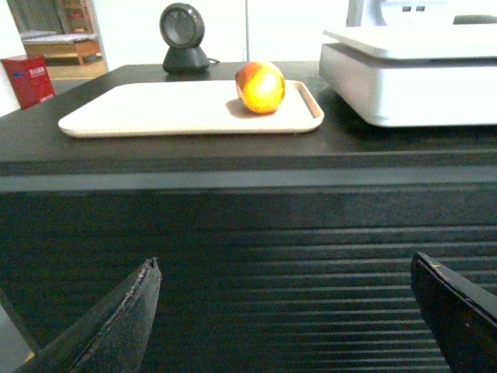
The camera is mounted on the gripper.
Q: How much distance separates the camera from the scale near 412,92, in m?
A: 0.290 meters
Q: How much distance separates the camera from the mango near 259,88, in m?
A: 0.370 meters
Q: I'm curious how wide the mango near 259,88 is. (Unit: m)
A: 0.060 meters
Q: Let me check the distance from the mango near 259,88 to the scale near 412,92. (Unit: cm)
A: 16.5 centimeters
